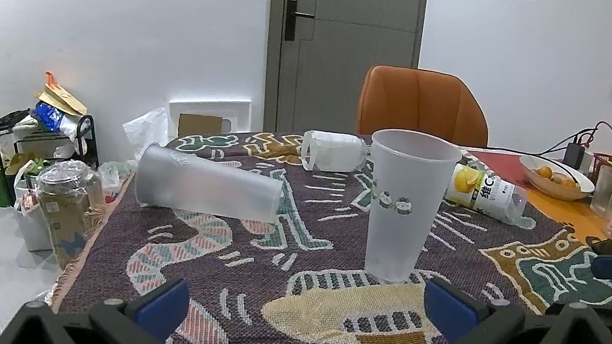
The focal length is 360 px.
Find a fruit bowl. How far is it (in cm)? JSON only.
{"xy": [570, 193], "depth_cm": 60.5}
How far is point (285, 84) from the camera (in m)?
1.858
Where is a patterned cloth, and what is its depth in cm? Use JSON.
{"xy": [286, 300], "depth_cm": 32.8}
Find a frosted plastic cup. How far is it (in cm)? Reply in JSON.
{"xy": [414, 165], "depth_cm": 29.1}
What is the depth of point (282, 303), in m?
0.324
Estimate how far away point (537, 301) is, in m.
0.336
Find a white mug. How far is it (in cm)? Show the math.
Location: (324, 150)
Endpoints: (333, 171), (334, 133)
Apparent span = sqrt((334 - 333)^2 + (171 - 133)^2) = 38 px
True span: about 6.4 cm
Distance = focal length * true span / apparent span = 360 * 6.4 / 38 = 60.6 cm
